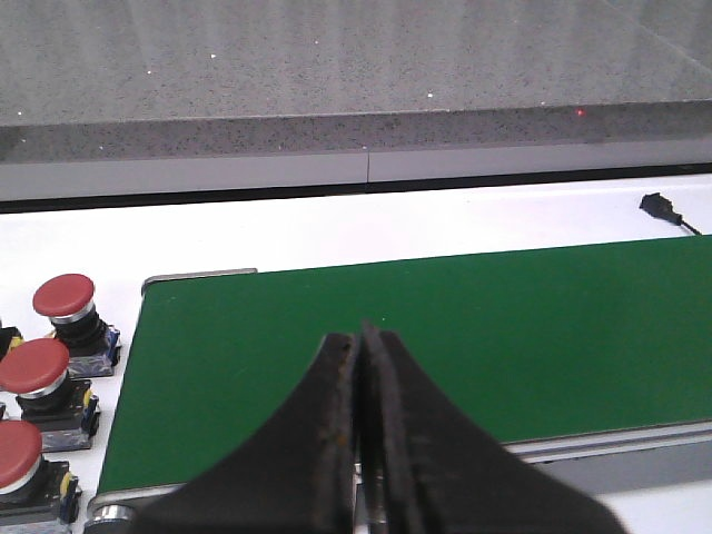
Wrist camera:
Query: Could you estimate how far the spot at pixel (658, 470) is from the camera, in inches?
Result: 12.8 inches
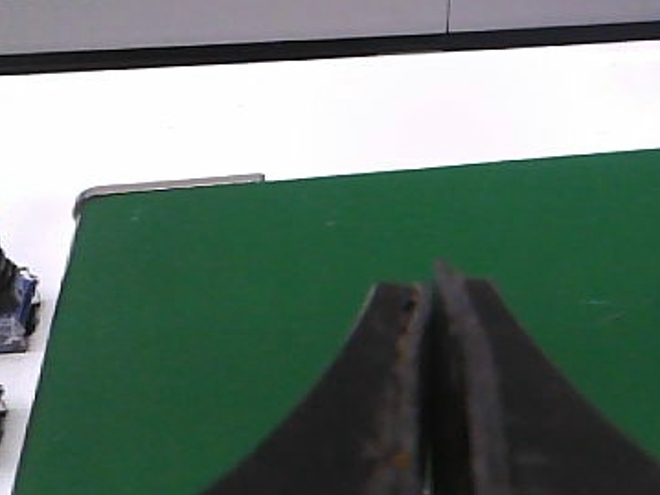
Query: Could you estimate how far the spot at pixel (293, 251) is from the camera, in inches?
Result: 14.4 inches
